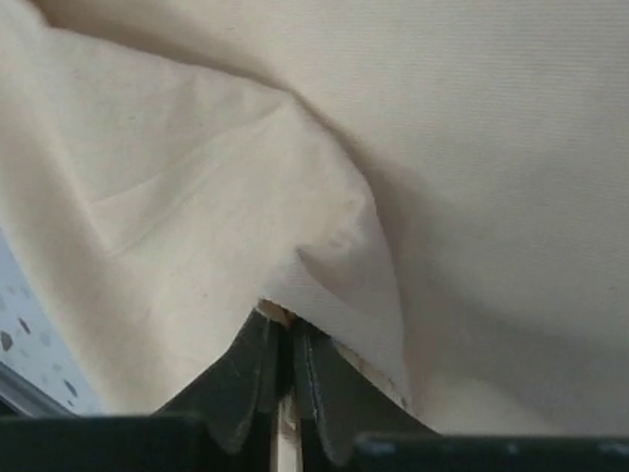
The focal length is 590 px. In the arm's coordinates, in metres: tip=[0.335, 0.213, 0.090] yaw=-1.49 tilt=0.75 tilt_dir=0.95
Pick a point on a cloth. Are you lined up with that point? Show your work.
Cloth: pixel (522, 56)
Going straight down, the gripper lands at: (300, 309)
Offset right in the picture ≈ 0.047 m
Offset up in the picture ≈ 0.066 m
Picture right, in the arm's axes = (cos(yaw), sin(yaw)) = (cos(-1.49), sin(-1.49)) = (0.081, -0.997)
Picture up, in the arm's axes = (-sin(yaw), cos(yaw)) = (0.997, 0.081)
Move = offset right * picture right + offset up * picture up = 0.047 * (0.081, -0.997) + 0.066 * (0.997, 0.081) = (0.070, -0.042) m
Goal = tip + move = (0.335, 0.213) + (0.070, -0.042) = (0.405, 0.171) m
Distance to move = sqrt(0.070^2 + (-0.042)^2) = 0.082 m
Lined up (within 0.02 m)? 0.082 >= 0.02, so no
